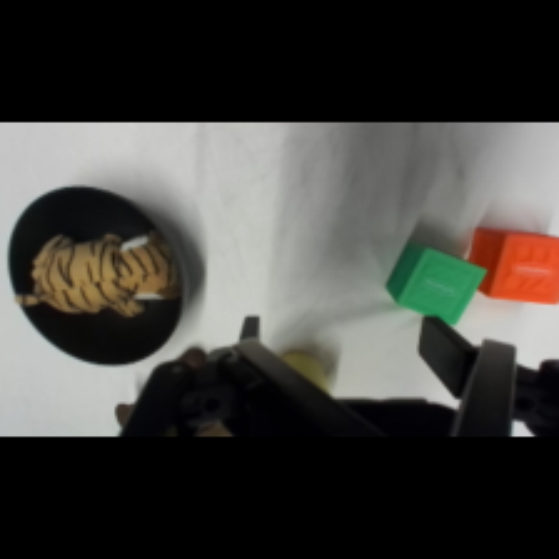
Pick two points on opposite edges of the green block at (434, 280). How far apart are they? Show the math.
Actual span ≈ 5.6 cm
Edge pixels: (421, 314), (445, 253)
Apparent span = √((445 − 421)² + (314 − 253)²) = 66 px
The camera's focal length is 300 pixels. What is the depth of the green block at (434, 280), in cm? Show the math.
Distance from the camera = focal length × actual span ÷ apparent span = 300 × 5.6 ÷ 66 = 25.5 cm
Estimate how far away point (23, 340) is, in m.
0.388
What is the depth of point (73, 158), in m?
0.325
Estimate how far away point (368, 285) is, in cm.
32.0
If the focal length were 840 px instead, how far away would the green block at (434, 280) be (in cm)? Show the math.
Distance from the camera = focal length × actual span ÷ apparent span = 840 × 5.6 ÷ 66 = 71.3 cm
